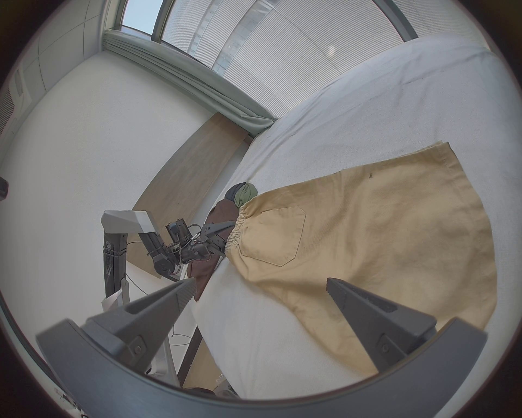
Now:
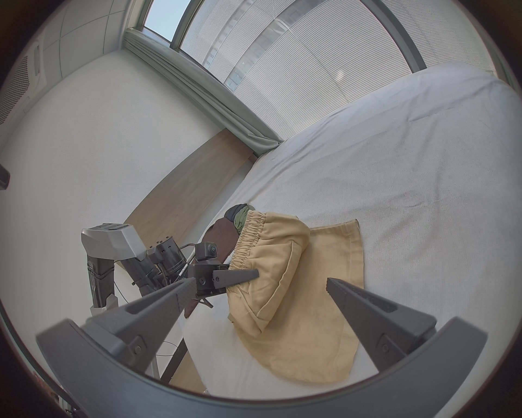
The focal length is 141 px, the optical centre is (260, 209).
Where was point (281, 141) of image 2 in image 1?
[276, 119]
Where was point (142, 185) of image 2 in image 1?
[141, 179]
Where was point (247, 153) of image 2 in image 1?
[242, 135]
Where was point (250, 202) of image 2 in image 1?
[249, 180]
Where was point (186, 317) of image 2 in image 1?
[196, 300]
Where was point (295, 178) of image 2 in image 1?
[291, 150]
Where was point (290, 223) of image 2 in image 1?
moved
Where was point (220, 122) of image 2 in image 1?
[211, 107]
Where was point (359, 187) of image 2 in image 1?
[357, 148]
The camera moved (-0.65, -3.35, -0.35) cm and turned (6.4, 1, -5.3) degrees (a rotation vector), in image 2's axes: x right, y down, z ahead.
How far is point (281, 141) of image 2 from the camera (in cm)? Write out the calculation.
Match in image 1: (276, 119)
Lens distortion: too large to triangulate
Depth by eye ≈ 123.4 cm
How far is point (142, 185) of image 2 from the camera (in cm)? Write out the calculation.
Match in image 1: (141, 179)
Lens distortion: too large to triangulate
Depth by eye ≈ 82.3 cm
